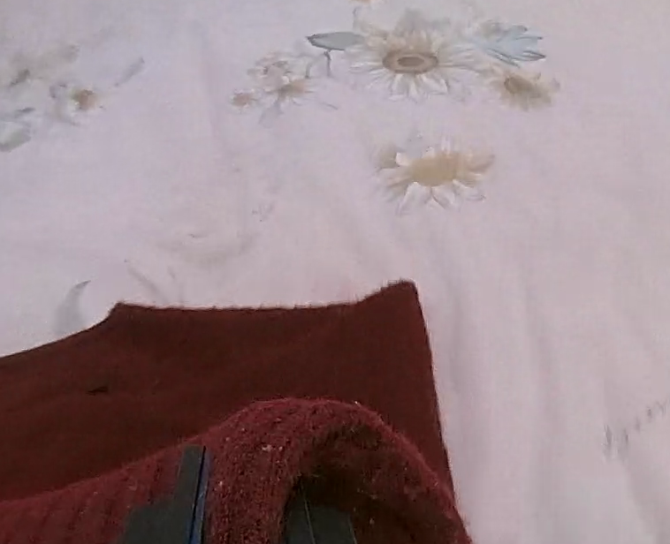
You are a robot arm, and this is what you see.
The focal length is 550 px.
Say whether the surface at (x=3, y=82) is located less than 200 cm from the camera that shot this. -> yes
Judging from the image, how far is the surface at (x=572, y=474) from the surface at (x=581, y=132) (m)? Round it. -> About 0.25 m, straight-line.
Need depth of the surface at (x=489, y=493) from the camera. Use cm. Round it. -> Maybe 24 cm.
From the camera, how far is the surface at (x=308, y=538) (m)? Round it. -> 0.08 m.
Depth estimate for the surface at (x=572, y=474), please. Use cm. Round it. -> 24 cm, roughly.
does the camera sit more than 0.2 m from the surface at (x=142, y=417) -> yes
